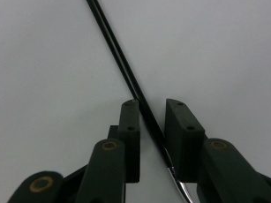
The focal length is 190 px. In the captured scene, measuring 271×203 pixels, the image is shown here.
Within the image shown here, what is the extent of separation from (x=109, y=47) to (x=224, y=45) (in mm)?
67

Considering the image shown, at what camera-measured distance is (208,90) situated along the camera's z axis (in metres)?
0.110

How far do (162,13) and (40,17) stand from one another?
0.070 meters

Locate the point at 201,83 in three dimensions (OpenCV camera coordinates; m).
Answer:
(0.038, -0.010, 0.110)

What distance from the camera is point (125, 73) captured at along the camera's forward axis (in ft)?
0.358

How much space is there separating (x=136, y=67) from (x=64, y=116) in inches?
1.95

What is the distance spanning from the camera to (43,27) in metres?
0.110

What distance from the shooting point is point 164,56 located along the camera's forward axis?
11.0cm

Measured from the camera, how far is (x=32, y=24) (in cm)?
11.0

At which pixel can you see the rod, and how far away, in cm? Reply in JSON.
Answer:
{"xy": [126, 70], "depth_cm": 10.9}

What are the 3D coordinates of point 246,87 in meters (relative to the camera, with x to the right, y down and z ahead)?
(0.064, -0.008, 0.110)

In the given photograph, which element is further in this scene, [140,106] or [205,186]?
[140,106]

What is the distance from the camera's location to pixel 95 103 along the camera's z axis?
0.110 m

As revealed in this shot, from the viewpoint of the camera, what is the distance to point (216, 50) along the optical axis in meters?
0.110

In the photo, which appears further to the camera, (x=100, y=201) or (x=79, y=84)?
(x=79, y=84)

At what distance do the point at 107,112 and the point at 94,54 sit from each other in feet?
0.112

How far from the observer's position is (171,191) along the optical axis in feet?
0.361

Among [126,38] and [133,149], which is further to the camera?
[126,38]
